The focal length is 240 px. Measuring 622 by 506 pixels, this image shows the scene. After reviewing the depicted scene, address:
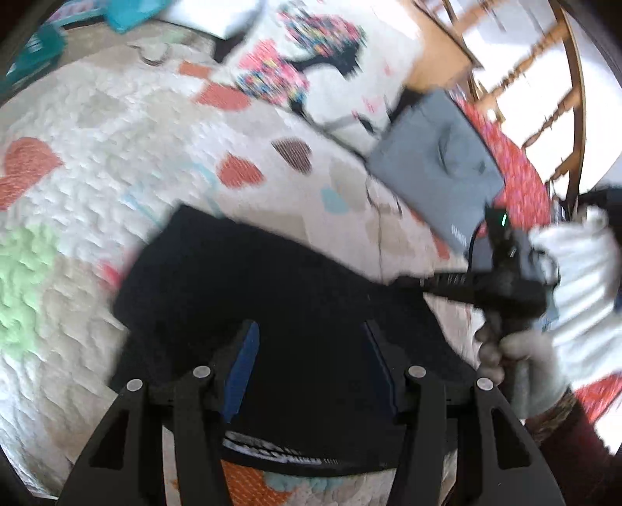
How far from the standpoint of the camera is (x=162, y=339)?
0.402 feet

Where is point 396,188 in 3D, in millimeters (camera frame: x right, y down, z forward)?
(191, -161, 481)

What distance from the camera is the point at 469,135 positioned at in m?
0.419

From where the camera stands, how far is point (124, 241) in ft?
0.467

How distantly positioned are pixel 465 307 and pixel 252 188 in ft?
1.695

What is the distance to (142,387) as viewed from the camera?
2.40 inches

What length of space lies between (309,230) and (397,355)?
0.212m

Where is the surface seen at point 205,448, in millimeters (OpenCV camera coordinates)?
(-26, 47, 42)

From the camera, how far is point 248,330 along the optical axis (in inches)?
4.12

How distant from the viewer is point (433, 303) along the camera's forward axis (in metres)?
0.361

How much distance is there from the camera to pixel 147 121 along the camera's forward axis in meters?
0.201

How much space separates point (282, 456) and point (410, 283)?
0.756 ft

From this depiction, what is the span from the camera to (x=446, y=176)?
0.480 meters

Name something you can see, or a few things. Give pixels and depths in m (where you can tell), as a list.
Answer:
- printed pillow [311, 66]: 0.326 m
- grey folded garment [435, 164]: 0.462 m
- wooden chair [574, 71]
- black pants [253, 280]

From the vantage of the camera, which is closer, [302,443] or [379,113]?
[302,443]

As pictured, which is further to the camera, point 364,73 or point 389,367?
point 364,73

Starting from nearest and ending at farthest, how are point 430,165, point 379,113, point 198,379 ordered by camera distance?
1. point 198,379
2. point 379,113
3. point 430,165

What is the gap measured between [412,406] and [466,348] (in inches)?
17.63
